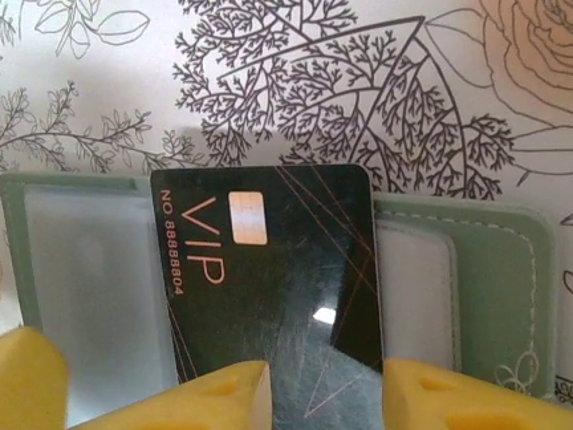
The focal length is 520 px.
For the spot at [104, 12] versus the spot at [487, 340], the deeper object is the spot at [104, 12].
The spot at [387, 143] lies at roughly 3.8 inches from the camera.
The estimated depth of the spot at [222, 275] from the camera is 4.5 inches.
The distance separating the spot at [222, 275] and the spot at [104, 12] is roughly 3.1 inches.
